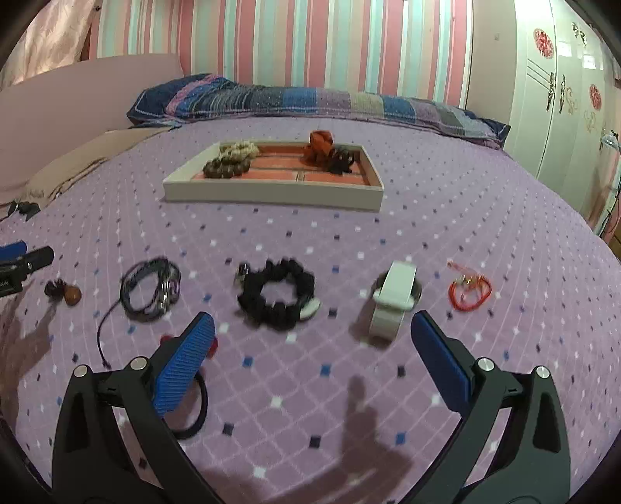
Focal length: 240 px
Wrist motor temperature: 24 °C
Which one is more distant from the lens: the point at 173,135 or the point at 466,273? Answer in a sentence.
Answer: Seen from the camera, of the point at 173,135 and the point at 466,273 the further one is the point at 173,135.
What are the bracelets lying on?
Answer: A purple bedsheet with small squares
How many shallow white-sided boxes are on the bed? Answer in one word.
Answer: One
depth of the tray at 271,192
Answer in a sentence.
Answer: From the viewpoint of this photo, the tray at 271,192 is 12.4in away.
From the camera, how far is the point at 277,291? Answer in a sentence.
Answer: From where the picture was taken, the point at 277,291 is about 7.9in away.
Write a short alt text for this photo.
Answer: A robot gripper reaches over a bed where bracelets and other small items are laid out near a shallow box.
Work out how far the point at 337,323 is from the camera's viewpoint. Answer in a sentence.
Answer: The distance between the lens and the point at 337,323 is 7.0in.
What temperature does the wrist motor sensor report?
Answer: 24 °C
